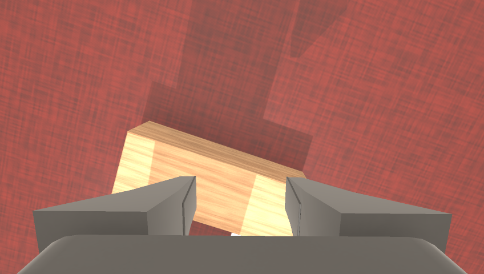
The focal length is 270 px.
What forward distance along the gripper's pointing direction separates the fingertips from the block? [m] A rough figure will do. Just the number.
0.06

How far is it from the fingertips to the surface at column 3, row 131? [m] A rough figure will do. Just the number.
0.23

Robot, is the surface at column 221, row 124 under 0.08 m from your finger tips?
nope

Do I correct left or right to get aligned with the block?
left

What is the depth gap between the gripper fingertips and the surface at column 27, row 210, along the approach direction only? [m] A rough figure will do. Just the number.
0.11

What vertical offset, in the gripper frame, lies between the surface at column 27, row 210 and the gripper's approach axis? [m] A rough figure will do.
down: 0.07

